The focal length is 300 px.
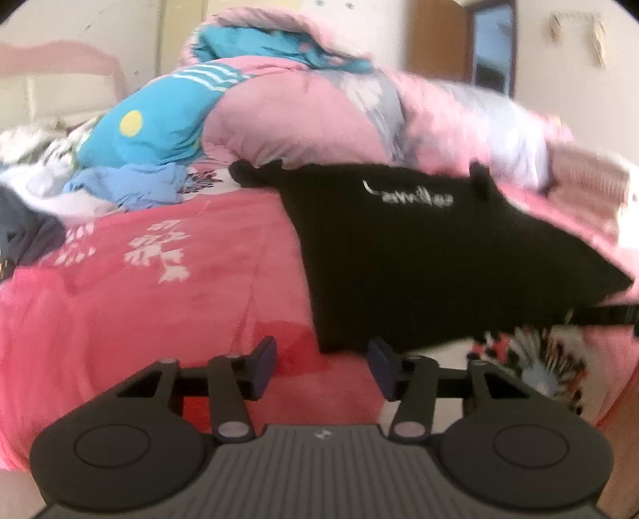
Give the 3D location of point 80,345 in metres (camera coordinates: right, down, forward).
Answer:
(-0.162, 0.048, 0.149)

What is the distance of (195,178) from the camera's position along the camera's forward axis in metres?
0.539

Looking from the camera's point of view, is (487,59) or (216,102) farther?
(487,59)

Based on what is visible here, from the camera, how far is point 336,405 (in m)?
0.152

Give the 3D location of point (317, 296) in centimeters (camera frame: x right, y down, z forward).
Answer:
(-0.3, 1.7, 23.1)

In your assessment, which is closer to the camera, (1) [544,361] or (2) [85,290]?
(1) [544,361]

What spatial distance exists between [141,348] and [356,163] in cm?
55.1

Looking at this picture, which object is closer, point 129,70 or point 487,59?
point 129,70

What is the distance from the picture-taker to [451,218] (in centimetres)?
40.8

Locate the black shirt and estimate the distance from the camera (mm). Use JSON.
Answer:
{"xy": [419, 255], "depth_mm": 299}

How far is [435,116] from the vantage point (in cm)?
61.0

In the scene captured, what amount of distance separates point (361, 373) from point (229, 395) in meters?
0.110

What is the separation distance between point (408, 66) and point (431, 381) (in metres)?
2.868

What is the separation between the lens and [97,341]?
0.515 feet

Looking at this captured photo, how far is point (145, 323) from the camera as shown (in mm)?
182

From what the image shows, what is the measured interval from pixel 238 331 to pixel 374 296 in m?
0.109

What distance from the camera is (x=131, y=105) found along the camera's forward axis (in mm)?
463

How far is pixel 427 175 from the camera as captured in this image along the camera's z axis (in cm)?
61.0

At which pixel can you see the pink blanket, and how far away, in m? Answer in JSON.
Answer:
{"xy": [160, 303], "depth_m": 0.201}
